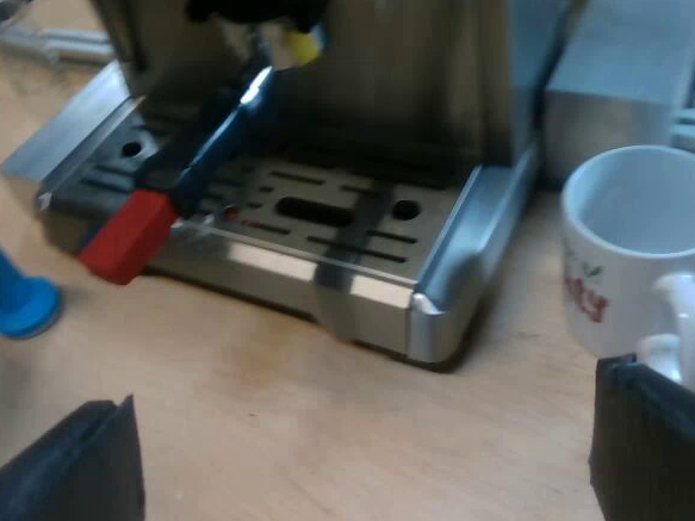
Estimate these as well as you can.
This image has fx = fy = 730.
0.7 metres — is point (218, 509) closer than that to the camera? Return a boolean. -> True
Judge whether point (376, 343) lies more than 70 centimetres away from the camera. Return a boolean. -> False
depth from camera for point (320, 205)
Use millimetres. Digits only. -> 465
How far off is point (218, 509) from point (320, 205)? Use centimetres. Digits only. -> 19.1
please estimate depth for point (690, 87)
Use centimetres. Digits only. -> 51.3
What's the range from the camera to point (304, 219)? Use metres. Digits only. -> 0.461
